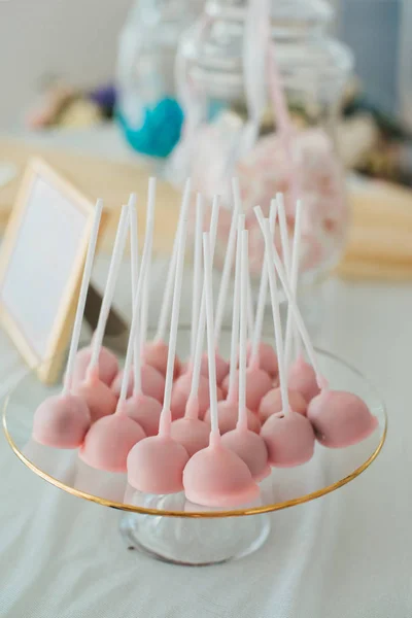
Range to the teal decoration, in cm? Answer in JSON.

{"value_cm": 126.1}

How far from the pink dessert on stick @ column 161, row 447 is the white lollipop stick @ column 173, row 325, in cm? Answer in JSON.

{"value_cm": 6.5}

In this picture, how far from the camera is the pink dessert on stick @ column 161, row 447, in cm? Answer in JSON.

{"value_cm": 62.6}

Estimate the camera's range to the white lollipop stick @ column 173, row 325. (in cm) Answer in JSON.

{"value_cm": 63.2}

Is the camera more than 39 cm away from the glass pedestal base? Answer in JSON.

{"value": true}

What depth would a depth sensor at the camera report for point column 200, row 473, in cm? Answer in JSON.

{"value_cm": 61.7}

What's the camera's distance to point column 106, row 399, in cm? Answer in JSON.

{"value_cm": 67.9}

